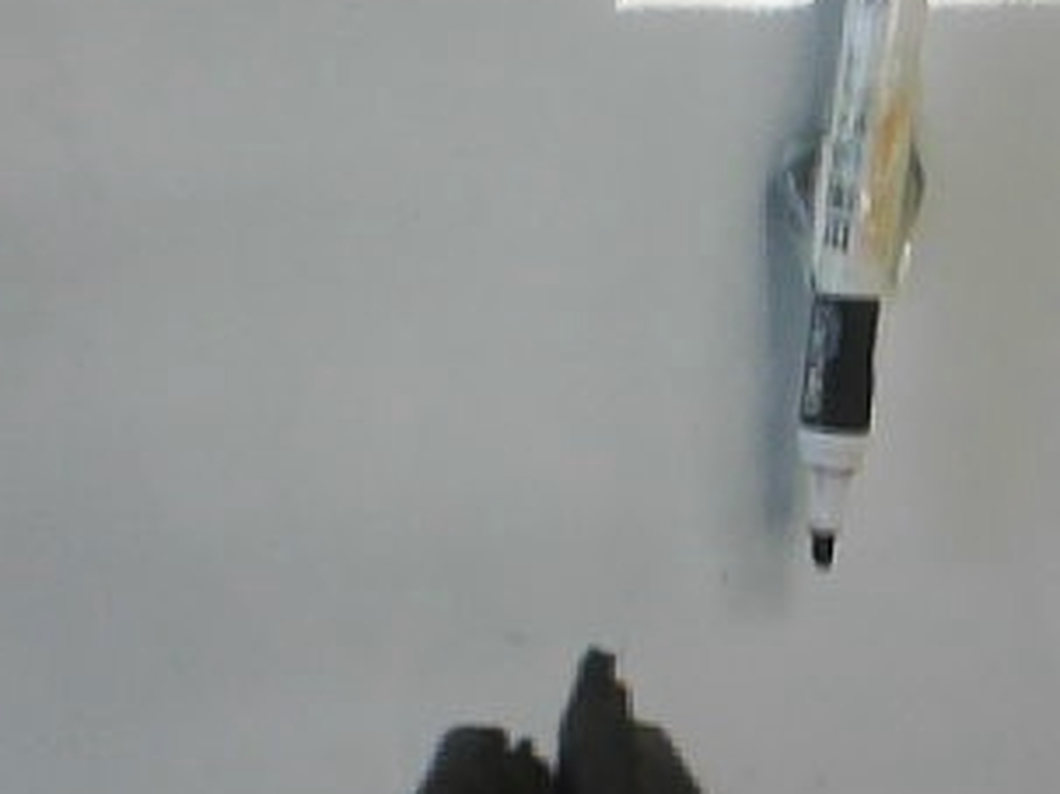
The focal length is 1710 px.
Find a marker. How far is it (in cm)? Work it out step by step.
Position in the image: (858, 239)
Edge pixels: (814, 222), (908, 230)
Apparent size = √((908 − 814)² + (230 − 222)²) = 94 px
Real size ≈ 1.9 cm
Depth = focal length × real size / apparent size = 1710 × 1.9 / 94 = 34.6 cm
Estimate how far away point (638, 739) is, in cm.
11.5
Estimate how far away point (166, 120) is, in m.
0.355
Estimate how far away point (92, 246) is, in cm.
35.9
